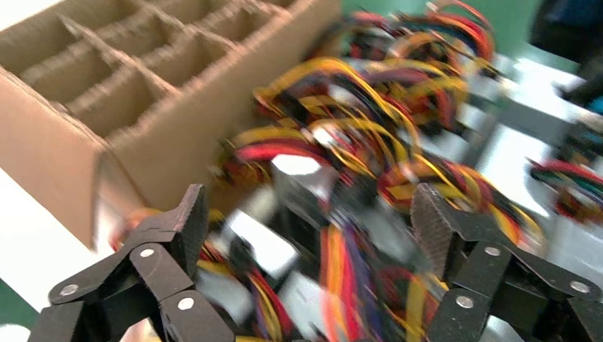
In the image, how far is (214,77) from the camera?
38.0cm

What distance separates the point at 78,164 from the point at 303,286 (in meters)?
0.242

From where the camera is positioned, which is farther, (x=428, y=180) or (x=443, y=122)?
(x=443, y=122)

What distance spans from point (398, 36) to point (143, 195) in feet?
1.115

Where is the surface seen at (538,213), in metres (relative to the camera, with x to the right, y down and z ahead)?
(0.212, 0.038, 0.331)

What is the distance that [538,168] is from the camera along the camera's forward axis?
345 mm

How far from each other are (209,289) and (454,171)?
0.651 feet

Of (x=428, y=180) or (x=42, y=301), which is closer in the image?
(x=428, y=180)

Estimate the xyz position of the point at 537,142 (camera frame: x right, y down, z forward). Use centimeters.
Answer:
(24.1, -2.9, 37.8)

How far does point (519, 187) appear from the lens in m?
0.347

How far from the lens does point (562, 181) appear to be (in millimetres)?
333

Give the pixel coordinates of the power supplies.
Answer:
[346,225]

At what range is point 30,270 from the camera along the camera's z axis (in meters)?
0.501

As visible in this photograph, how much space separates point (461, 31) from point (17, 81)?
0.474 meters

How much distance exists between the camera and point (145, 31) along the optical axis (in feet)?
1.563

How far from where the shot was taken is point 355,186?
313mm

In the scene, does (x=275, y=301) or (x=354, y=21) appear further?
(x=354, y=21)

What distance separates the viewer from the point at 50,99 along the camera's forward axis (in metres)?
0.410

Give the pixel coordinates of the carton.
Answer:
(98, 84)
